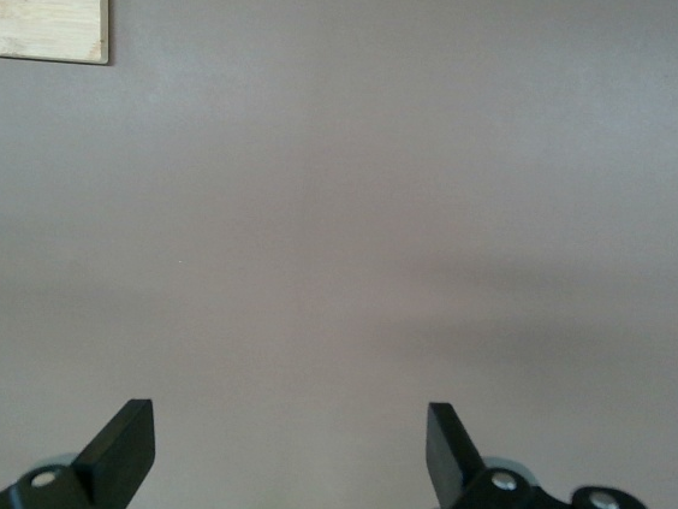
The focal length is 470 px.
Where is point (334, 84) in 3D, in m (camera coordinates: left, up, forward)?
(0.005, 0.186, 0.505)

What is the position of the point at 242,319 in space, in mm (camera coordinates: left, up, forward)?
(119, -79, 569)

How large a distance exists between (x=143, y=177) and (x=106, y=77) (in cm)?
11.7

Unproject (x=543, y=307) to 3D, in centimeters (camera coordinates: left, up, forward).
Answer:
(-24.3, -6.3, 55.9)

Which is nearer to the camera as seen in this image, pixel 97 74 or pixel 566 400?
pixel 97 74

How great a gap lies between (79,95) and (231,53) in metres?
0.180

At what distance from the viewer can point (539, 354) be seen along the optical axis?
57.3 centimetres

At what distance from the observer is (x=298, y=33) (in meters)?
0.493

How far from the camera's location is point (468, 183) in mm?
528

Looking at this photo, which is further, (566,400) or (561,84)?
(566,400)

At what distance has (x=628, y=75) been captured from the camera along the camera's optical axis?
0.500m

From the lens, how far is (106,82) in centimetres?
50.7

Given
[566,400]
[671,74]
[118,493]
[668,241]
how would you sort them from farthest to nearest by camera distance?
[566,400] > [668,241] > [671,74] > [118,493]

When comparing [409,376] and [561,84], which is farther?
[409,376]

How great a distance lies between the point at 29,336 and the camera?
57.7 centimetres

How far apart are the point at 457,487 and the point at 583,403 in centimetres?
55.7

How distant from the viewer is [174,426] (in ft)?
1.980

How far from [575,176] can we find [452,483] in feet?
1.604

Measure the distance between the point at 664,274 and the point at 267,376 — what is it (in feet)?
1.600

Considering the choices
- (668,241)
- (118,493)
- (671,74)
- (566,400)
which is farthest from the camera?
(566,400)

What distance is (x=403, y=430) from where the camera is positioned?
23.59 inches

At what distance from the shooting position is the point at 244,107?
20.15 inches

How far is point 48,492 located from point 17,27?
22.45 inches
